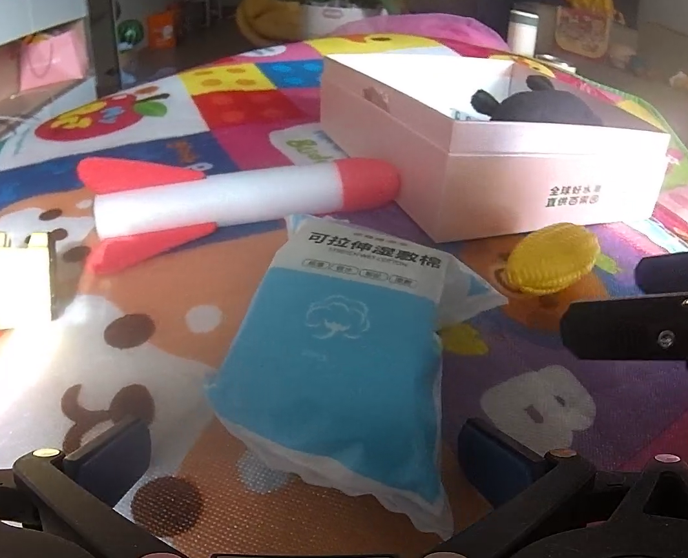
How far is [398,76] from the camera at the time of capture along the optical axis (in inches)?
15.23

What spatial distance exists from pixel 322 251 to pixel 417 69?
0.29 metres

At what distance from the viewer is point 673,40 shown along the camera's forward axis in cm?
163.6

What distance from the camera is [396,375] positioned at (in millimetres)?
122

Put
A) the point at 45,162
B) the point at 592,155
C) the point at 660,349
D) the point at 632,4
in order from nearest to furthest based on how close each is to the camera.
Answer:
1. the point at 660,349
2. the point at 592,155
3. the point at 45,162
4. the point at 632,4

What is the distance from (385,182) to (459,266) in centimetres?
11.7

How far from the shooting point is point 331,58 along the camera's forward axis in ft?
1.16

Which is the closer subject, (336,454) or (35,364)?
(336,454)

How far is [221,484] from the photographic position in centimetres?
13.7

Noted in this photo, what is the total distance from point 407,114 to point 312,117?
0.20 m

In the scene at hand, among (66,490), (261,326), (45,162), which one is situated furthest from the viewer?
(45,162)

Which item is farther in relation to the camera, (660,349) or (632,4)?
(632,4)

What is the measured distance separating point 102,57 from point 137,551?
9.206 feet

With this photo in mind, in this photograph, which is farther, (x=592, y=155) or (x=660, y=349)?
(x=592, y=155)

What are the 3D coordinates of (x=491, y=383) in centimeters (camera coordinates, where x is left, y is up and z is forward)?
(-5.7, -3.9, 17.6)

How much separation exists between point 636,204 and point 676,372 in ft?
0.52

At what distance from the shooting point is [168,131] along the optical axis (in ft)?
1.30

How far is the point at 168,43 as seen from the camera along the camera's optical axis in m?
3.74

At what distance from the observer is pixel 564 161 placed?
252 mm

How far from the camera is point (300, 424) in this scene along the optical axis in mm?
117

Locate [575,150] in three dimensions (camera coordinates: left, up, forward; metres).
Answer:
(-0.134, 0.075, 0.251)

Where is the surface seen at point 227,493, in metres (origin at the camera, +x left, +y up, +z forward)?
(0.035, -0.066, 0.135)

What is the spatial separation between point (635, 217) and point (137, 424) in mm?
341
